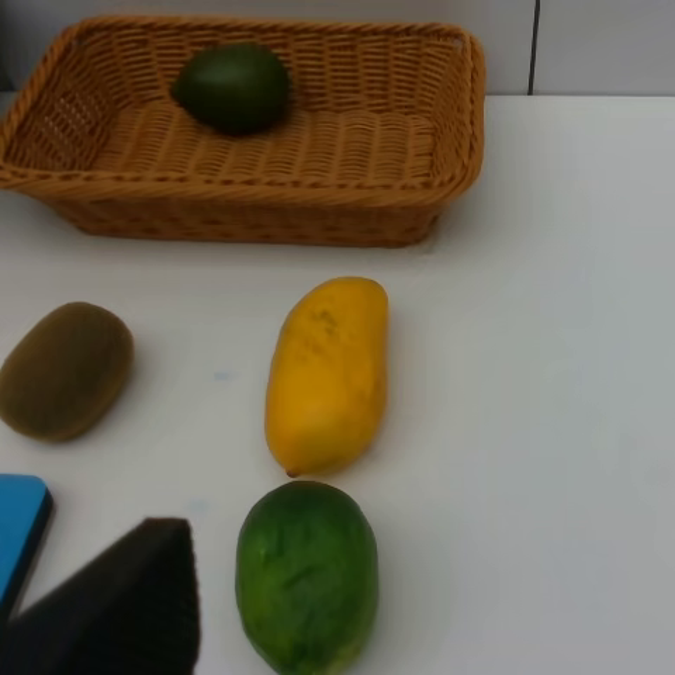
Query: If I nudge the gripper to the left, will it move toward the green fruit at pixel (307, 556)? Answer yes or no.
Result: yes
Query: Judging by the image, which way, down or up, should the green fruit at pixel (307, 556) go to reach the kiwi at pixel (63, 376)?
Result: up
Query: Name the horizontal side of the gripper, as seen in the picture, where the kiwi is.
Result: left
